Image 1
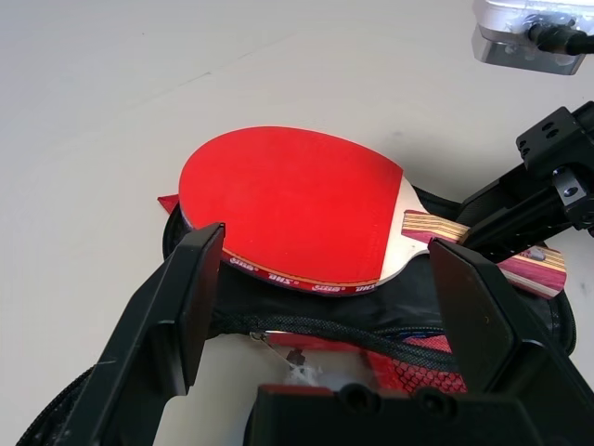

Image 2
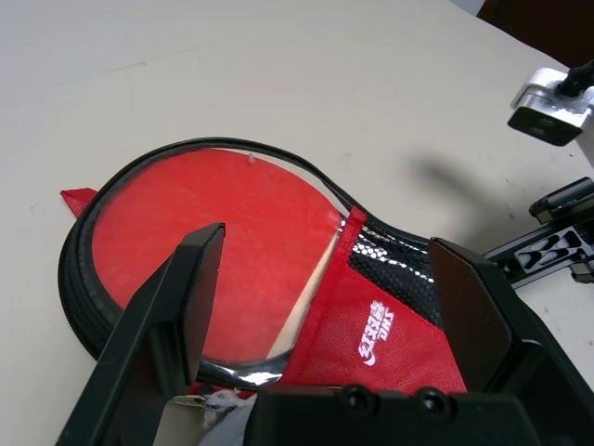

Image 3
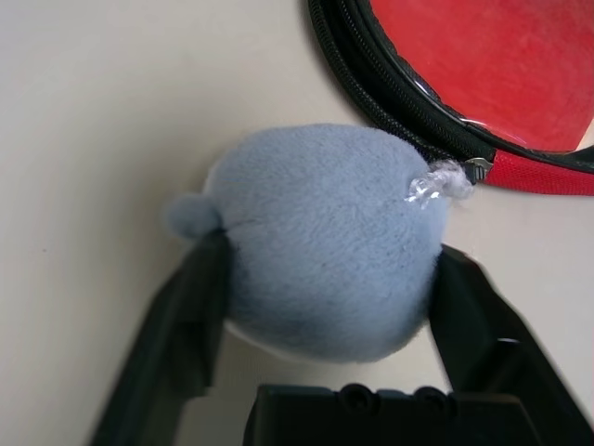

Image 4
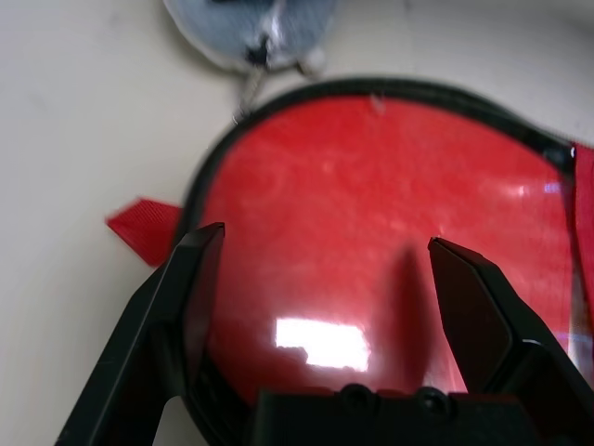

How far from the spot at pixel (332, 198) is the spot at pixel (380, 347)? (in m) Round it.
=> 0.06
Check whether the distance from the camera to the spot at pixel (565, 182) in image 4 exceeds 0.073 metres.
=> Yep.
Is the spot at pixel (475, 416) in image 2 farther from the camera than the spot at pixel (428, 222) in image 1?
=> Nope.
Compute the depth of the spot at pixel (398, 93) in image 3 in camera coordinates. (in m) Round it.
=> 0.16
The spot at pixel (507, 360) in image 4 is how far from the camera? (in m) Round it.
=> 0.08
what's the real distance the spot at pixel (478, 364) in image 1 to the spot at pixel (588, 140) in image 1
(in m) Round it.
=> 0.13
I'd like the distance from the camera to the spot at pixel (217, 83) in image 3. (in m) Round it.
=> 0.16
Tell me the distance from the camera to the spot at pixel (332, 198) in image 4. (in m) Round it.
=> 0.14
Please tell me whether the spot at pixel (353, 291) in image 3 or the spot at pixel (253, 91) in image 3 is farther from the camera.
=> spot at pixel (253, 91) in image 3
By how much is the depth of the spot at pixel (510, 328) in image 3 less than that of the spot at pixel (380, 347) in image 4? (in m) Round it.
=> 0.05
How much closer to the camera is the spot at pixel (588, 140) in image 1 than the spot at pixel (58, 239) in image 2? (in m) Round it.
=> 0.06
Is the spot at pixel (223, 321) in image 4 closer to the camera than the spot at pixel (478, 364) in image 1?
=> Nope.
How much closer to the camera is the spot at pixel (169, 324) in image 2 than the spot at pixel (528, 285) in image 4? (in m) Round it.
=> 0.07
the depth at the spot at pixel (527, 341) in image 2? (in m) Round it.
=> 0.08
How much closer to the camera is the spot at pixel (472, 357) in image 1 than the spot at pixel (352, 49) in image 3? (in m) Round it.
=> 0.07
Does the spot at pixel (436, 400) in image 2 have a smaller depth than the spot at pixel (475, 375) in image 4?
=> Yep.
